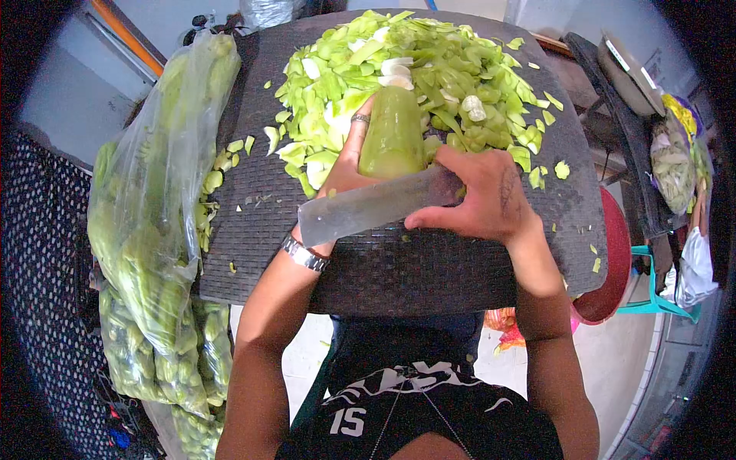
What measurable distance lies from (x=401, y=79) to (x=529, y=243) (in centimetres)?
30.0

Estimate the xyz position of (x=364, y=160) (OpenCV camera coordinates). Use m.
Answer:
(-0.002, -0.068, 0.233)

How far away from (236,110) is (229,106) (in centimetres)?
3.5

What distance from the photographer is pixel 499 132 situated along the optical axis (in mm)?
337

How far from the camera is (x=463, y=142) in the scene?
0.344 metres

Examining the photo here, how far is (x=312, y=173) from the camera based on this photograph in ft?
1.205

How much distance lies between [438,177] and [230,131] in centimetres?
42.1

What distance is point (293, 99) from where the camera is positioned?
37.2 cm

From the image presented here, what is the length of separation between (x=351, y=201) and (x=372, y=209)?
0.020m

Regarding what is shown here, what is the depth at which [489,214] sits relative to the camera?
0.704 ft

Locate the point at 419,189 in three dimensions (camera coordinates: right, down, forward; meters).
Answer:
(0.051, -0.037, 0.221)

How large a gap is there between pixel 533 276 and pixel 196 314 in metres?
1.137

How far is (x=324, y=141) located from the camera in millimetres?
361

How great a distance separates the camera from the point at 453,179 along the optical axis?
235mm

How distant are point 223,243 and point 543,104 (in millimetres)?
689

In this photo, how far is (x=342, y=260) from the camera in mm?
342

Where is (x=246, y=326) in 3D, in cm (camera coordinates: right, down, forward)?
(-16.4, 13.4, 27.2)

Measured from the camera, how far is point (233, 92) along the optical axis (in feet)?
1.410
